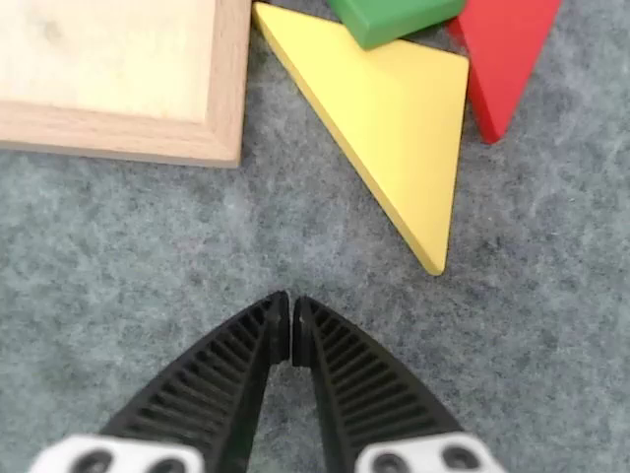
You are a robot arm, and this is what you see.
the spot at pixel 146,116 depth (from camera): 4.9in
camera depth of the spot at pixel 533,205: 5.8in
the spot at pixel 588,82 compared to the spot at pixel 202,234, nearer: the spot at pixel 202,234
the spot at pixel 353,270 to the spot at pixel 178,62 straight line: 3.1in
depth at the spot at pixel 353,270: 5.3in
the spot at pixel 178,62 depth from viewpoint: 5.1in
distance from the spot at pixel 533,205 to the spot at pixel 588,82: 2.0in
